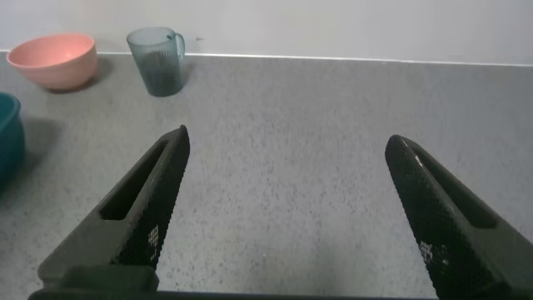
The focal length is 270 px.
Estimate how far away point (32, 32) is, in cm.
63.8
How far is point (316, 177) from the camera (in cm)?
40.1
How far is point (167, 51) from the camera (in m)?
0.483
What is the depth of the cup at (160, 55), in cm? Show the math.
Actual size: about 12.9 cm
Edges: (150, 28), (176, 93)
Size in pixels = sqrt((176 - 150)^2 + (93 - 28)^2) = 70 px
Distance from the camera = focal length * actual size / size in pixels = 270 * 12.9 / 70 = 49.8 cm
